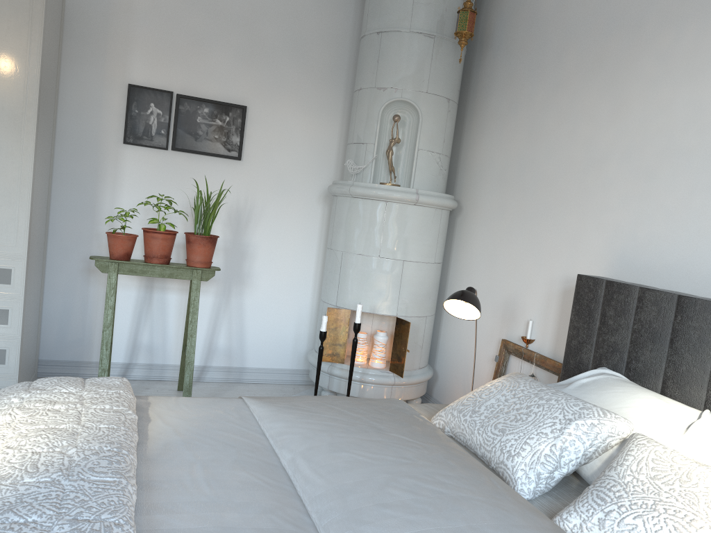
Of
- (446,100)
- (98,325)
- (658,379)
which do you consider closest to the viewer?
(658,379)

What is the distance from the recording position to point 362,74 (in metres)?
3.51

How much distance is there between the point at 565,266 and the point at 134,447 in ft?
6.78

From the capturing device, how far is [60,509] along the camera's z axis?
3.47 ft

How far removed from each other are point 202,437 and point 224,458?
0.47 feet

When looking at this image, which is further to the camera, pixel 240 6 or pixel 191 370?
pixel 240 6

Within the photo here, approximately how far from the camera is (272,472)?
1.45 meters

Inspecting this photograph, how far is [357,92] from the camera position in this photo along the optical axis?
11.7ft

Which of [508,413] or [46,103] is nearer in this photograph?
[508,413]

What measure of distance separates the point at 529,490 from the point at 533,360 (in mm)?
1462

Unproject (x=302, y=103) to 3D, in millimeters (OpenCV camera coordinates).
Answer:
(-336, -1106, 3894)

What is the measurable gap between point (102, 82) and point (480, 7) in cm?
228

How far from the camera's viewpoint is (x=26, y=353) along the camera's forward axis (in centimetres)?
310

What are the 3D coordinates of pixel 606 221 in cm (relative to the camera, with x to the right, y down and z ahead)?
(105, -24, 258)

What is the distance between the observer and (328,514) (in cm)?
122

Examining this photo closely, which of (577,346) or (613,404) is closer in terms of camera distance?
(613,404)

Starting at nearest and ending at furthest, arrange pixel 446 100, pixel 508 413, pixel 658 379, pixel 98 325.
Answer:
1. pixel 508 413
2. pixel 658 379
3. pixel 446 100
4. pixel 98 325

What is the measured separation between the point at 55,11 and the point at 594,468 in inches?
124

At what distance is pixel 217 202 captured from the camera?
3.31 m

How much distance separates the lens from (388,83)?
3.39m

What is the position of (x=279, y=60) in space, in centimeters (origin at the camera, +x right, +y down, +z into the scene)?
(-47, -134, 381)

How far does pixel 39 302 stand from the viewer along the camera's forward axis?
3377mm

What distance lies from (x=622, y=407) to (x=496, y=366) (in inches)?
52.9
